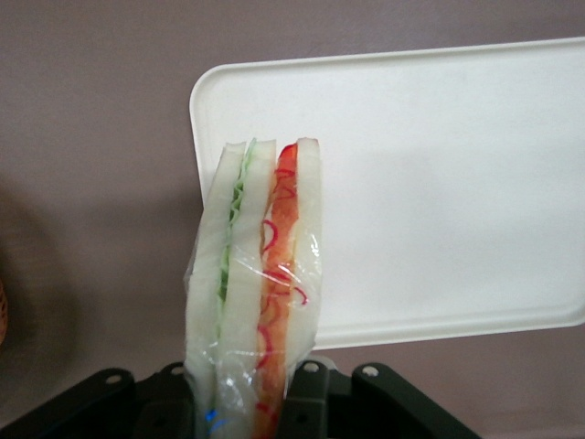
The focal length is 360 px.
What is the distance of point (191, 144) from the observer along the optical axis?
31.8cm

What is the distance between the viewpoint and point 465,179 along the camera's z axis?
329 mm

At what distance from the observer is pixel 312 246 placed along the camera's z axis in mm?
123

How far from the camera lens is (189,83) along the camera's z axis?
305 mm

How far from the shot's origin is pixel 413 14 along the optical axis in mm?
294

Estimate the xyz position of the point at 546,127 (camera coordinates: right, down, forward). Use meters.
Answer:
(0.227, -0.088, 0.319)

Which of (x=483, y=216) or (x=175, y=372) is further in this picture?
(x=483, y=216)

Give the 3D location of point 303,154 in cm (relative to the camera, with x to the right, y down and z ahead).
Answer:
(0.3, -3.0, 15.2)

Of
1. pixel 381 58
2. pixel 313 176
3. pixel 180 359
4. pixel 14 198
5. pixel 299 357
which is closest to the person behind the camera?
pixel 299 357

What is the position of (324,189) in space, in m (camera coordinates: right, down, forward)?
(0.027, -0.032, 0.329)

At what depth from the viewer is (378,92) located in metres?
0.31

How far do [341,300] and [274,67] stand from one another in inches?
8.94

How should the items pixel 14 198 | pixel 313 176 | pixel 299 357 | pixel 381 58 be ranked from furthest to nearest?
pixel 14 198 → pixel 381 58 → pixel 313 176 → pixel 299 357

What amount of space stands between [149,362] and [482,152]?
392 mm

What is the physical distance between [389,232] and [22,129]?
0.34 meters

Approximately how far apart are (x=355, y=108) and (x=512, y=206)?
0.18m

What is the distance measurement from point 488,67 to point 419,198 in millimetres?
126

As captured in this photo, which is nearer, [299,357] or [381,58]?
[299,357]

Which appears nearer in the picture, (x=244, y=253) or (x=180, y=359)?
(x=244, y=253)

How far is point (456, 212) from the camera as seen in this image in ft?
1.11

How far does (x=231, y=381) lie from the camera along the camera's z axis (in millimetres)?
102

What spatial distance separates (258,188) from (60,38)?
27.3 centimetres

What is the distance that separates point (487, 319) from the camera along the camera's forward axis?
0.37 metres
